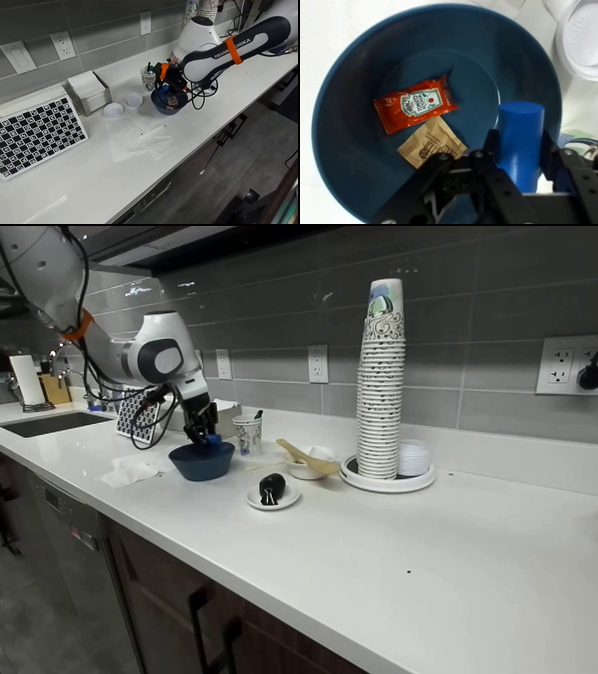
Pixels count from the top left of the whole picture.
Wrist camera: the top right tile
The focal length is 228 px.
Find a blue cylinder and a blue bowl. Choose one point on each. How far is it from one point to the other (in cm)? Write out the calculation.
Blue cylinder: at (521, 133), depth ≈ 14.7 cm
Blue bowl: at (449, 27), depth ≈ 17.3 cm
Gap in the image plane ≈ 9.2 cm
Depth gap = 17.3 - 14.7 = 2.6 cm
Total distance = sqrt(gap in the image plane^2 + depth gap^2) = sqrt(9.2^2 + 2.6^2) = 9.6 cm
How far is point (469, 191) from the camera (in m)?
0.122
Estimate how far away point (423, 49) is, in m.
0.190
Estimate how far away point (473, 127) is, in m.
0.231
